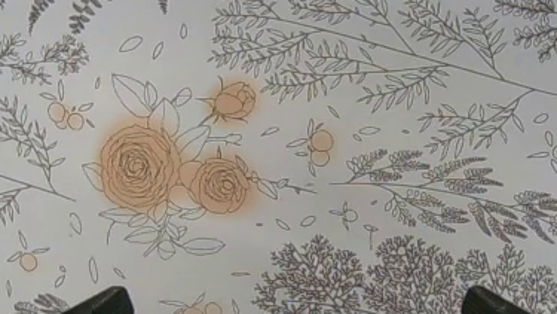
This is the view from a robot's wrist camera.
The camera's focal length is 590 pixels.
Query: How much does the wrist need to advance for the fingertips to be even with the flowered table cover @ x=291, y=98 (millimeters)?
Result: 134 mm
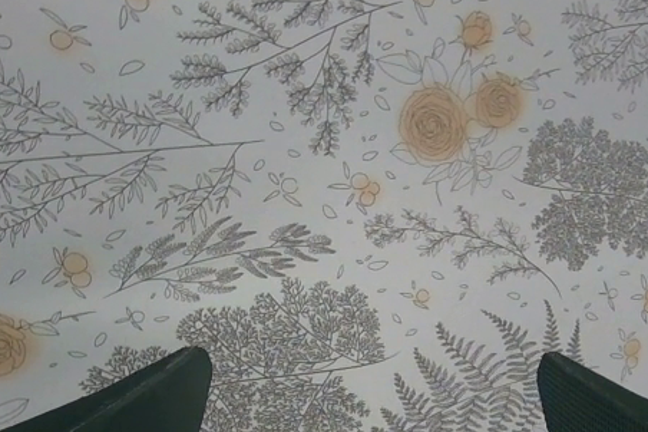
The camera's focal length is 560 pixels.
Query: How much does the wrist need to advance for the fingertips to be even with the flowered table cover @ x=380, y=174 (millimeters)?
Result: 156 mm
